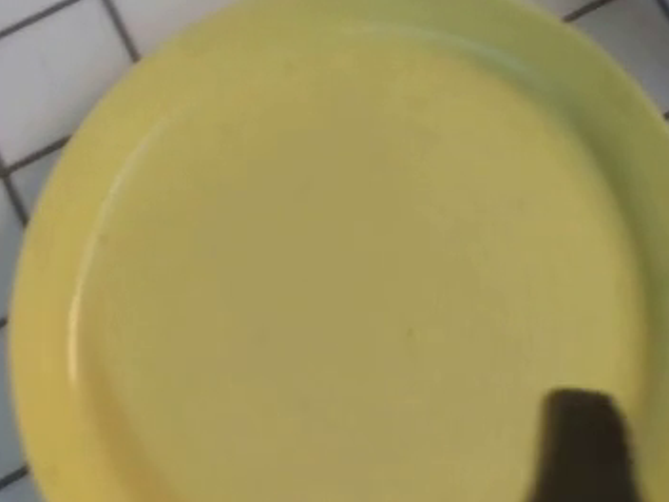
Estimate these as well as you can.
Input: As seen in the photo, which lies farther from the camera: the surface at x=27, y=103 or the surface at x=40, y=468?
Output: The surface at x=27, y=103
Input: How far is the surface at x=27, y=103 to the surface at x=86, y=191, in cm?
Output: 4 cm
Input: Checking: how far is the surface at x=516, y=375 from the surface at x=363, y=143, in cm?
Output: 8 cm
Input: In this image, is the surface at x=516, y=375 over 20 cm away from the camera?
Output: Yes
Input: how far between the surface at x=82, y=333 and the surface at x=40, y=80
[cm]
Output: 8 cm
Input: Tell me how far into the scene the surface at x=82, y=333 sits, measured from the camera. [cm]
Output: 32 cm
